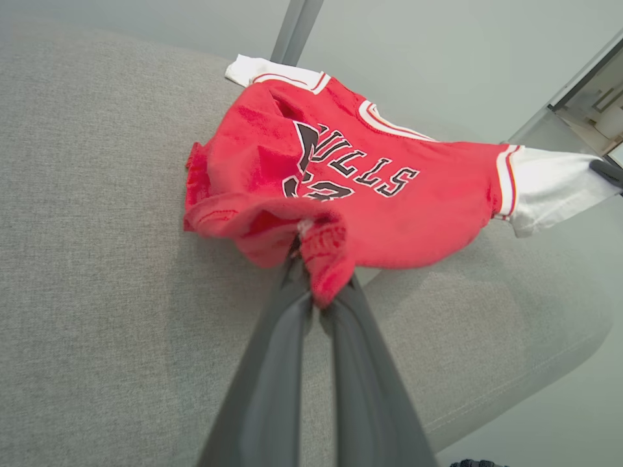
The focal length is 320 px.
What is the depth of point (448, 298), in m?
0.32
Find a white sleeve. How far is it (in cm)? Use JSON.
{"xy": [557, 187], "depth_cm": 28.9}
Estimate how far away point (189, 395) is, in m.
0.18
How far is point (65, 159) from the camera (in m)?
0.23
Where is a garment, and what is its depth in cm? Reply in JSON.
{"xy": [358, 176], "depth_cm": 31.8}
